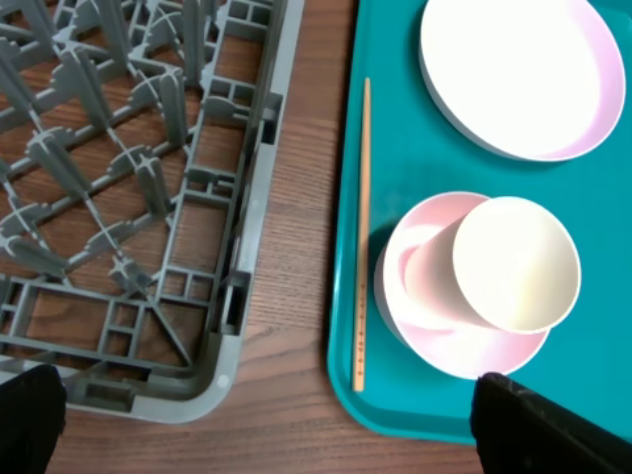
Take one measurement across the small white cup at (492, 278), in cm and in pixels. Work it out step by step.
Physical span ≈ 7.3 cm
Opposite edges: (487, 327), (502, 197)
Apparent span = √((502 − 487)² + (327 − 197)²) = 131 px
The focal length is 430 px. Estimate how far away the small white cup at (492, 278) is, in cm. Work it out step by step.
Distance = focal length × physical span ÷ apparent span = 430 × 7.3 ÷ 131 = 24.0 cm
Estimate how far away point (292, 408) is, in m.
0.285
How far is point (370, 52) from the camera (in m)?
0.353
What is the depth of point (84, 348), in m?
0.266
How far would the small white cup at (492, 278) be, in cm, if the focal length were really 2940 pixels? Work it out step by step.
Distance = focal length × physical span ÷ apparent span = 2940 × 7.3 ÷ 131 = 163.8 cm
